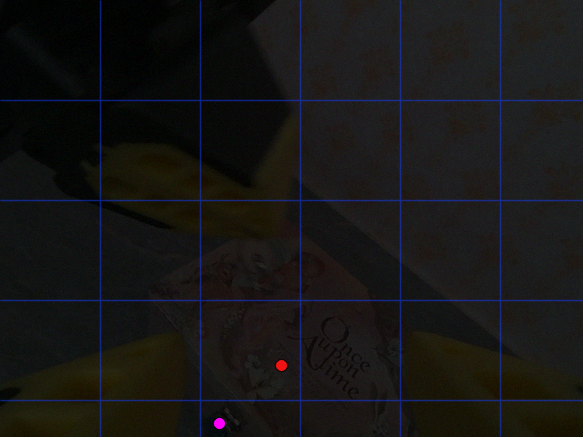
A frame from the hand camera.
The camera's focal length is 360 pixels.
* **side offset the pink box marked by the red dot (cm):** left by 1
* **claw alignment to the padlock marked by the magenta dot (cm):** left by 6, down by 19
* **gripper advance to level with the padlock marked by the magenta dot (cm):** 11
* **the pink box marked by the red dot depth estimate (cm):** 29
